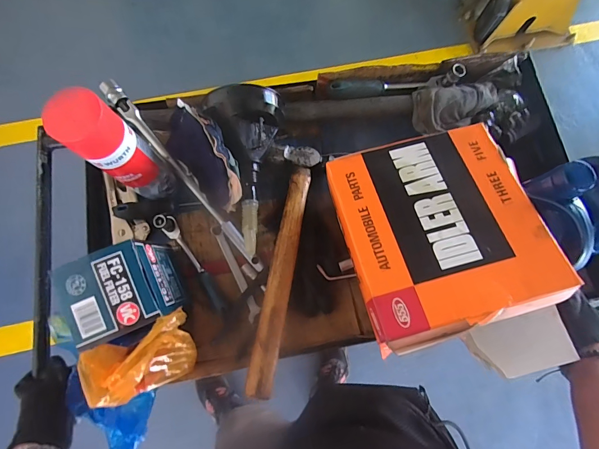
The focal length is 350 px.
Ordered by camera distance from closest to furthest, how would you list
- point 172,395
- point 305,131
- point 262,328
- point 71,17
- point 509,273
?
point 509,273, point 262,328, point 305,131, point 172,395, point 71,17

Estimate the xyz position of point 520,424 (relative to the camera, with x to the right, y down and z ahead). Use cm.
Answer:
(75.2, 67.9, 117.6)

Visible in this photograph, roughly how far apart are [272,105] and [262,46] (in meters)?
1.324

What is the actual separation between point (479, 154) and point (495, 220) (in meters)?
0.093

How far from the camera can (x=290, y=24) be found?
158.3 centimetres

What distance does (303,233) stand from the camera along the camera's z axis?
1.839ft

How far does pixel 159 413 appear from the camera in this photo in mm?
1241

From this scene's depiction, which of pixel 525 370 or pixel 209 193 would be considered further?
pixel 209 193

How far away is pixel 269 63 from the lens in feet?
5.570

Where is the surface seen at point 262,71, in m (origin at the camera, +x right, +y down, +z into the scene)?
(-0.183, -0.763, 1.722)

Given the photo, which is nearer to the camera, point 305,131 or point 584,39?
point 305,131

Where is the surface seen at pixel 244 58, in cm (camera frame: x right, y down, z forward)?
(-27.5, -82.6, 172.1)

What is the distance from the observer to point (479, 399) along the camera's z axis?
4.075 feet

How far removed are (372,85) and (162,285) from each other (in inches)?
18.69

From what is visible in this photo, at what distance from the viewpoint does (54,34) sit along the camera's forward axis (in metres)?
1.634

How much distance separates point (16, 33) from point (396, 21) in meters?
1.744

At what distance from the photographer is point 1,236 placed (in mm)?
1720

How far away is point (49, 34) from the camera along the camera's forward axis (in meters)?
1.631

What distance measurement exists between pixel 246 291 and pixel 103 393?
0.226m

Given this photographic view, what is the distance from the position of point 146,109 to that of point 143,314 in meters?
0.365

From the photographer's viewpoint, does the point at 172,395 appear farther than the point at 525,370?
Yes

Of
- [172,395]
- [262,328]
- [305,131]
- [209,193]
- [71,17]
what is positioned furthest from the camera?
[71,17]

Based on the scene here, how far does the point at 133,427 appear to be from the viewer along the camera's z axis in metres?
0.465
